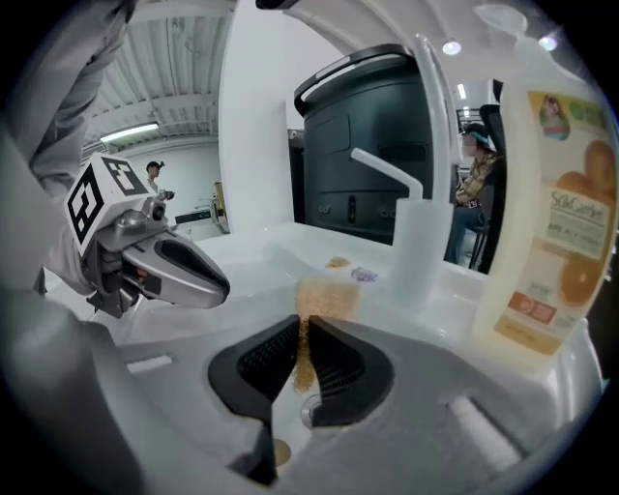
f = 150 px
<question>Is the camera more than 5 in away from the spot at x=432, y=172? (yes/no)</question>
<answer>yes</answer>
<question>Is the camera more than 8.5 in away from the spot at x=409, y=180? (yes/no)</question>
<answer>no</answer>
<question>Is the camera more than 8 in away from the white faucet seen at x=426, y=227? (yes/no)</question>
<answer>no</answer>
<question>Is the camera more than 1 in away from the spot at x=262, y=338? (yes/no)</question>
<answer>yes</answer>
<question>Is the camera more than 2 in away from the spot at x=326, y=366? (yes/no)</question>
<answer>yes</answer>
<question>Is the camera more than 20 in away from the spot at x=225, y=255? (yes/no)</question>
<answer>no</answer>
